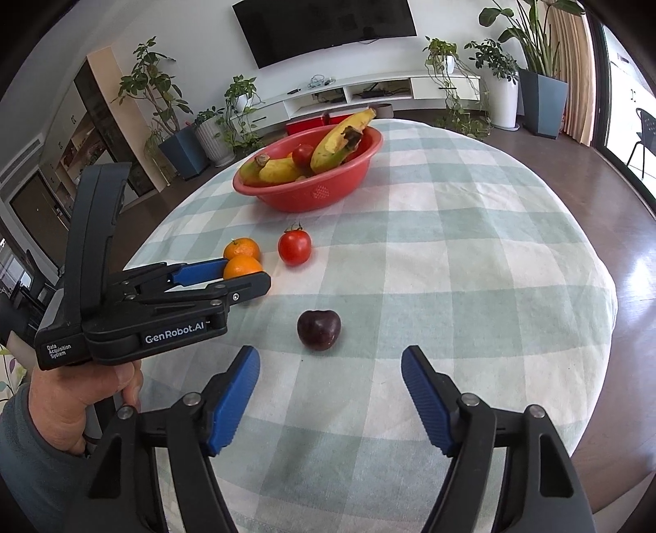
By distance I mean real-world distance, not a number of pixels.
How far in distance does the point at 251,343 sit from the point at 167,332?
0.302 ft

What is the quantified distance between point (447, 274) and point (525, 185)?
195 millimetres

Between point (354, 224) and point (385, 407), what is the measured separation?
0.178m

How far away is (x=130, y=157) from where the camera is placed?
6.684ft

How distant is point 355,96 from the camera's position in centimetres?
163.9

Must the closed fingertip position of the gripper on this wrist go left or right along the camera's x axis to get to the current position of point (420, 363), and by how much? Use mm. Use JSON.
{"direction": "right", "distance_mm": 37}

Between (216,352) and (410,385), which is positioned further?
(216,352)

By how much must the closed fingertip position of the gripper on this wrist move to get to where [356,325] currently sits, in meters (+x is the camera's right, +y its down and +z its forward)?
(0.019, -0.007, 0.051)

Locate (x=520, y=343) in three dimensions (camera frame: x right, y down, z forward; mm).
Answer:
(132, 41, 131)

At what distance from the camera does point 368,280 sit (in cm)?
20.2

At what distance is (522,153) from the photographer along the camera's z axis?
1.095 meters

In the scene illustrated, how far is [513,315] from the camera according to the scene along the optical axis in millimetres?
145

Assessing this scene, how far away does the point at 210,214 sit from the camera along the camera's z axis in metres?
0.373

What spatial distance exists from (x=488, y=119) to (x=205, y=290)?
7.043 feet

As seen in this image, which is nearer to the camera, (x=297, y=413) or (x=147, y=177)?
(x=297, y=413)

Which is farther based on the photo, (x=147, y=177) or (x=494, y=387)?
(x=147, y=177)

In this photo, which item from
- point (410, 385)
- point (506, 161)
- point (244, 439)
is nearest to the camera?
point (410, 385)

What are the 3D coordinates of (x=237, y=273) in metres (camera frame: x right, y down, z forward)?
(-0.080, -0.009, 0.210)

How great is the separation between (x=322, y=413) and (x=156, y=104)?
3.023 m

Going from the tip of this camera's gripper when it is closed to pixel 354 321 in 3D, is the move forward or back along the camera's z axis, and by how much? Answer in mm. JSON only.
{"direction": "forward", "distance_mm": 54}

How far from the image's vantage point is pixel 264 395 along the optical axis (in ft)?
0.537

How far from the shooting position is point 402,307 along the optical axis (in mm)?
178

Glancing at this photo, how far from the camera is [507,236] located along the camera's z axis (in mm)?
187

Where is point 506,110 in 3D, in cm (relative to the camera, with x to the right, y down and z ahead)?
(135.3, -132.4, 117.9)

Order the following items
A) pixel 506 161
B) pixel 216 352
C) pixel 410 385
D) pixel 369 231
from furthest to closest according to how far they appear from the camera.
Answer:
pixel 506 161
pixel 369 231
pixel 216 352
pixel 410 385

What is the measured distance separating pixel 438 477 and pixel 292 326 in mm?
153

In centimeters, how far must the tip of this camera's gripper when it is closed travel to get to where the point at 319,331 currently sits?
3.6
